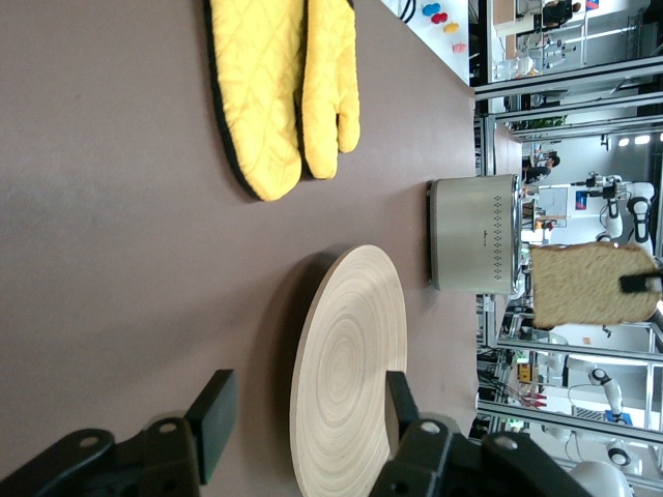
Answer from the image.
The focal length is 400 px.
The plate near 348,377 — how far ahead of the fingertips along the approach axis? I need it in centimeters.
31.8 centimeters

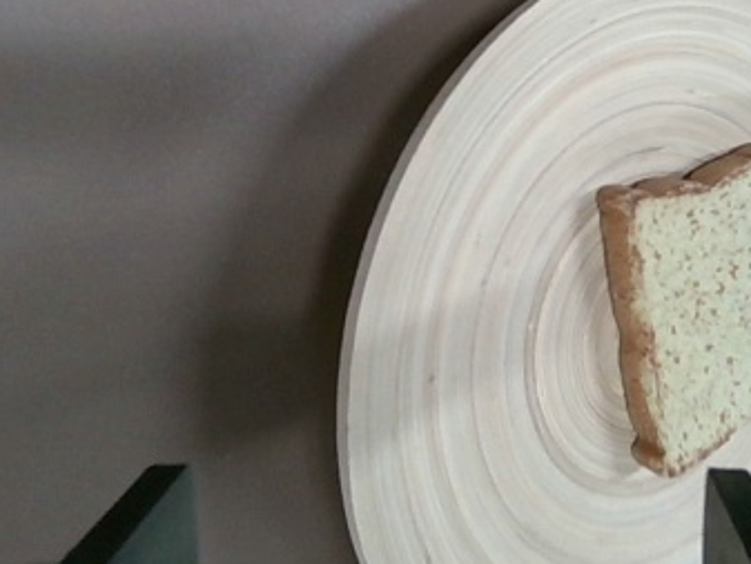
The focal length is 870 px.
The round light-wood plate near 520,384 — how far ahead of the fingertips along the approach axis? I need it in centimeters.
14.3 centimeters

